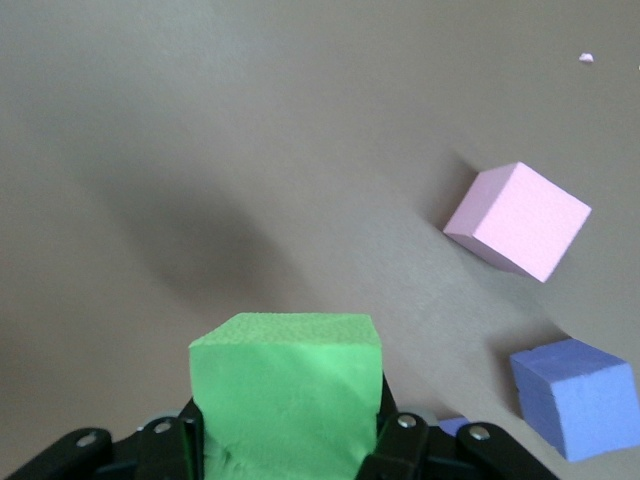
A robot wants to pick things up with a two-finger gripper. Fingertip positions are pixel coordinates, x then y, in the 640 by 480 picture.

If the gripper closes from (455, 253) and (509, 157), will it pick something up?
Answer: Yes

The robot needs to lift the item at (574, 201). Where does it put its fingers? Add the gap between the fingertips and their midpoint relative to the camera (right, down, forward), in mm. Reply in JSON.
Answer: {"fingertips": [[461, 259], [511, 158]], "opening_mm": 84, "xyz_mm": [123, -25, 289]}

